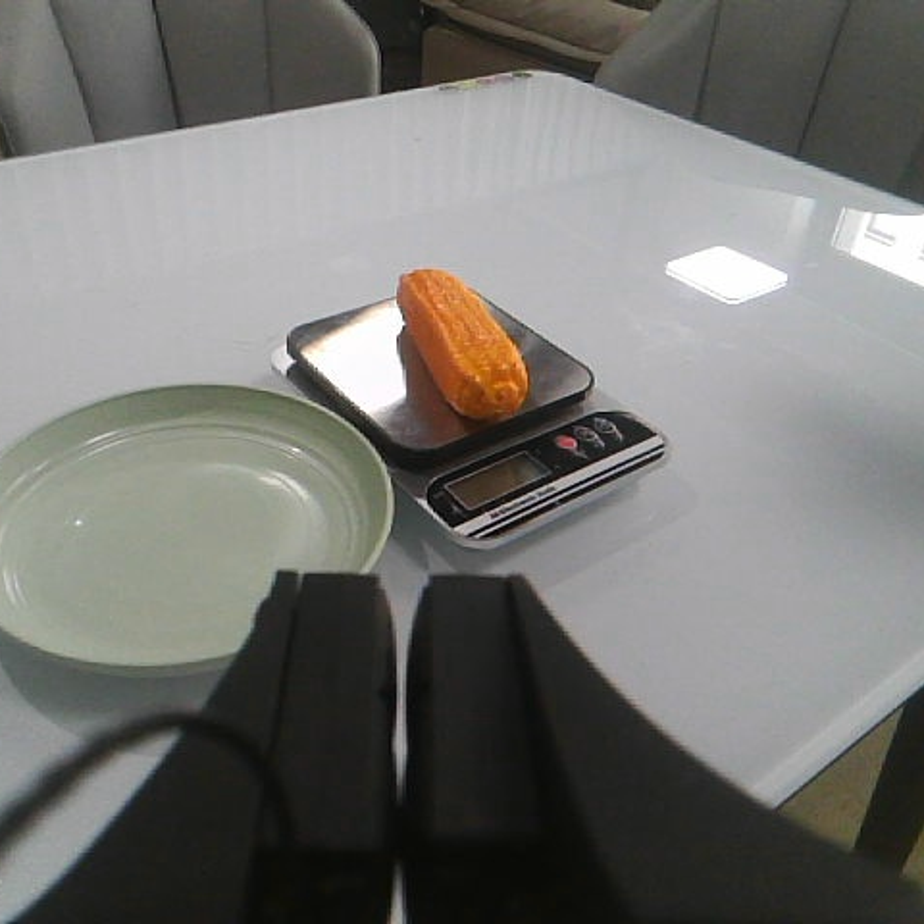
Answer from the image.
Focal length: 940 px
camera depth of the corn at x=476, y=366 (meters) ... 0.470
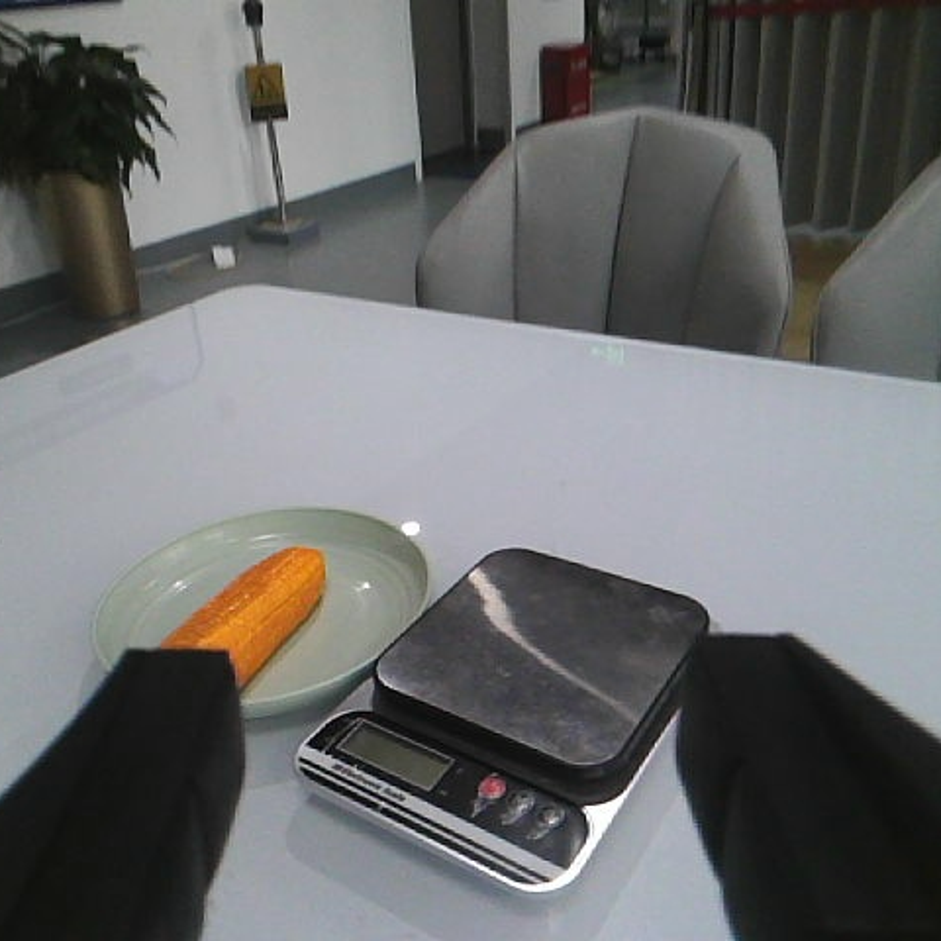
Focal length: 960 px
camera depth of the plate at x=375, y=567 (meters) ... 0.617
